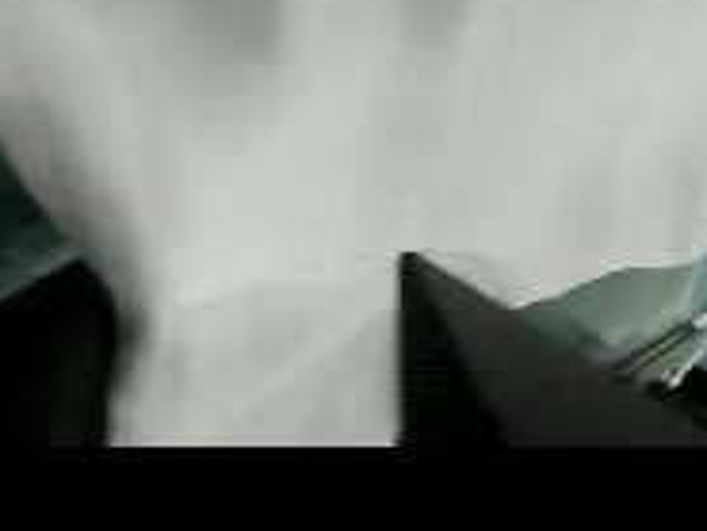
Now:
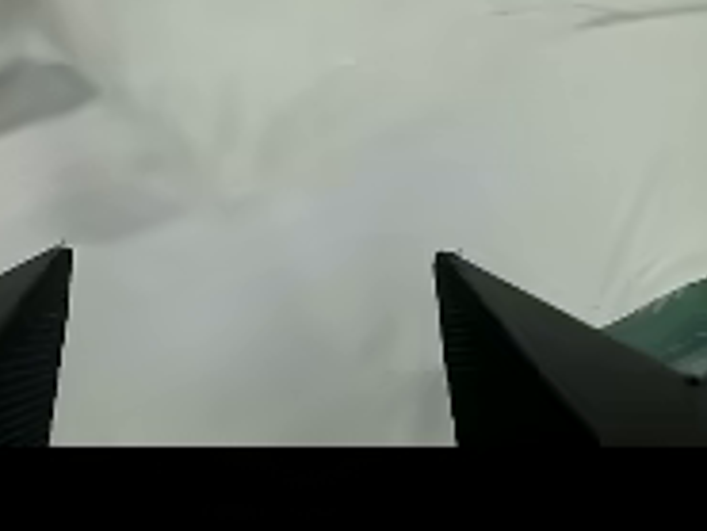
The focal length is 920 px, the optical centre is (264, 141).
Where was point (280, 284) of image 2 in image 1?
[416, 6]
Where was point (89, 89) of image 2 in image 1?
out of view
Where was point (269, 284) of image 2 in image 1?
out of view
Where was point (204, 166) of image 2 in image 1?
out of view
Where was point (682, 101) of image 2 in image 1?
out of view
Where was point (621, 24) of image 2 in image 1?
out of view
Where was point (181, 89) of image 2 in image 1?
out of view
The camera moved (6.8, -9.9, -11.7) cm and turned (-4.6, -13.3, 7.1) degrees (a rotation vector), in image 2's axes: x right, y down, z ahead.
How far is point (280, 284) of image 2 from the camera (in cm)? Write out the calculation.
In image 1: (416, 6)
Lens distortion: small
With the camera's turn undone = (416, 6) rotated by (4.6, 13.3, -7.1) degrees = (628, -116)
Shift in y = -116 - 284 = -400 px
Pixels from centre = -116 - 141 = -257 px
Depth = (focal length * move down - pixels from centre * move ahead) / shift = (920 * (-9.9) - (-257) * (-11.7)) / (-400) = (-9108 - 3006.9) / (-400) = -12114.9 / (-400) = 30.3 cm
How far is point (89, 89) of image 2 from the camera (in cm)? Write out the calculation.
In image 1: out of view, so can't triangulate
Estimated depth: about 21.5 cm
